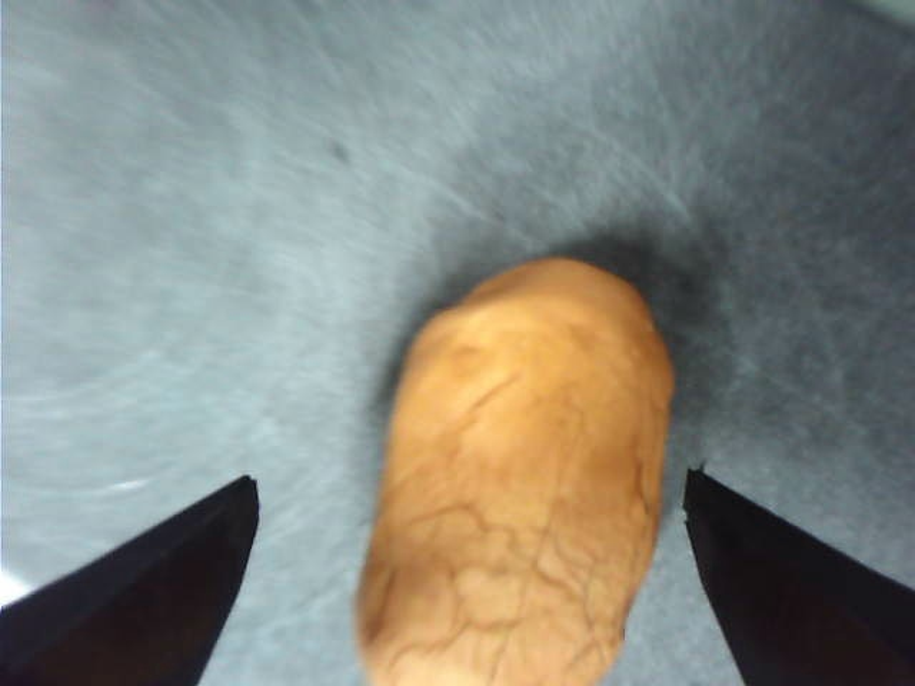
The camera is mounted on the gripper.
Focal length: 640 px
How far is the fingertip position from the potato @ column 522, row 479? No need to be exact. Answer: 1 inch.
